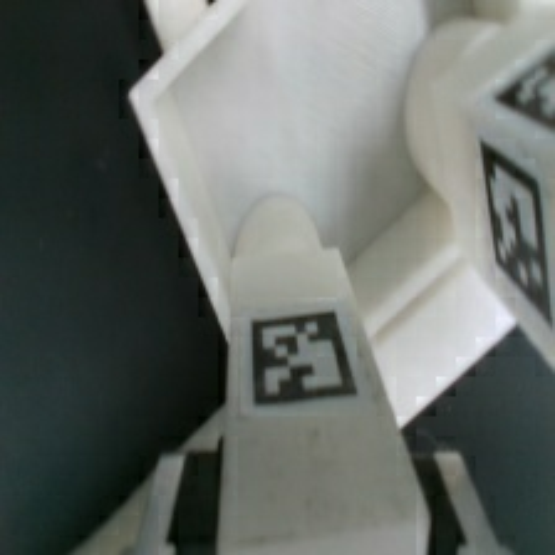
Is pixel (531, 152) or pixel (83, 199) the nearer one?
pixel (531, 152)

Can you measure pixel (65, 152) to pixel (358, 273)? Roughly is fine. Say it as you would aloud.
ten centimetres

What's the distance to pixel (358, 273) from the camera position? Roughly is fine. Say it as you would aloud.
fourteen centimetres

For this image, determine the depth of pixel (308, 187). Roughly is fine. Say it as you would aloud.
fourteen centimetres

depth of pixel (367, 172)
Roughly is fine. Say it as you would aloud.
fourteen centimetres

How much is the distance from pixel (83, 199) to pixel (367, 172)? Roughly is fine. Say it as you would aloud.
ten centimetres

